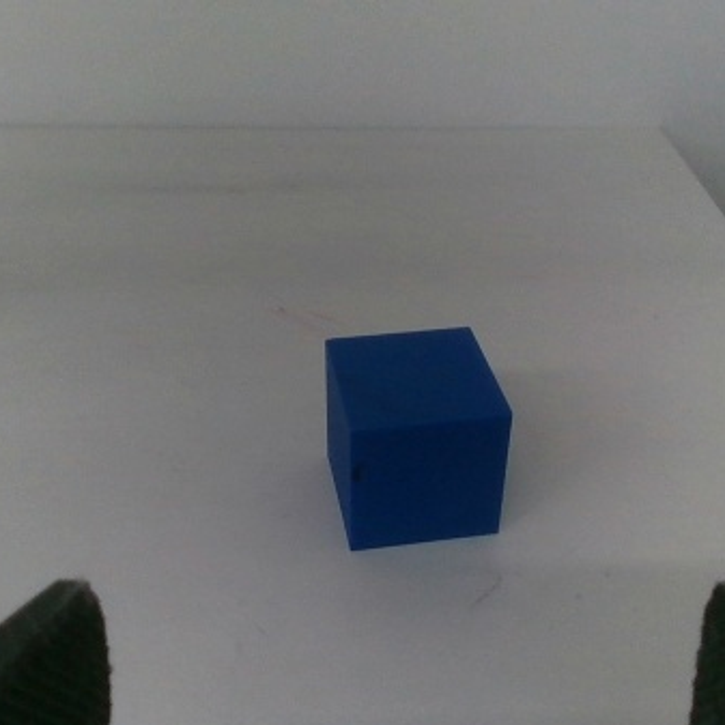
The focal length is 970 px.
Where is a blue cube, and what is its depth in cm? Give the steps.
Position in the image: (420, 416)
Opposite edges: (410, 334), (428, 540)
Span in pixels = √((428 - 410)² + (540 - 334)²) = 207 px
Physical span ≈ 6.7 cm
Depth = focal length × physical span / span in pixels = 970 × 6.7 / 207 = 31.4 cm
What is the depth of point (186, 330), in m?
0.425
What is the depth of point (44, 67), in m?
0.608
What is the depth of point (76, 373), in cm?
39.8
